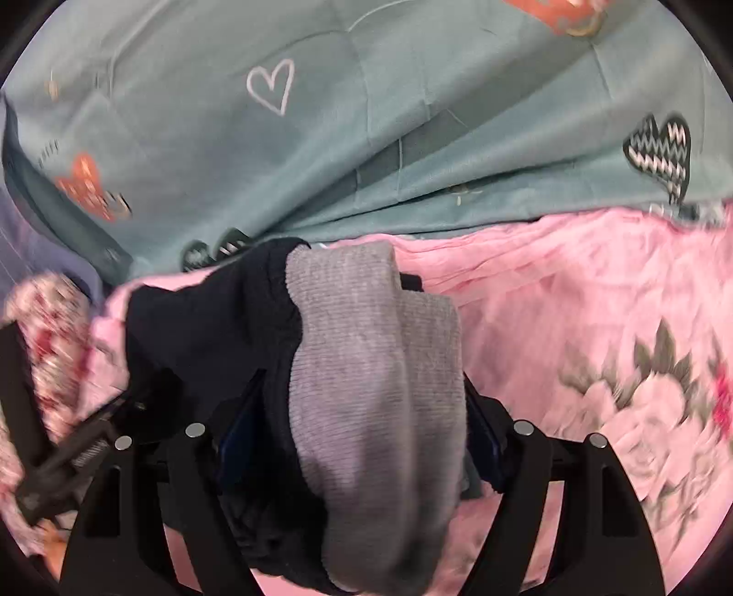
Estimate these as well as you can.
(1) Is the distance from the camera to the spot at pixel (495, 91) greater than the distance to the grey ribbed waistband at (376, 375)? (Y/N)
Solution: Y
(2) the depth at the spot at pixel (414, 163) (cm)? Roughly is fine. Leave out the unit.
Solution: 21
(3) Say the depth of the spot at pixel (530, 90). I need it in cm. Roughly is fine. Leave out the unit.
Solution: 15
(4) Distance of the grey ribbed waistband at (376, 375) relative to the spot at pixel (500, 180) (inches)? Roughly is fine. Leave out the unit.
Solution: 9
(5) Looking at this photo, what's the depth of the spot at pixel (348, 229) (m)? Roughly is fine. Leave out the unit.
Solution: 0.25
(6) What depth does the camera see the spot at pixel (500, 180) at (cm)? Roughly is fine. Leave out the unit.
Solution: 21
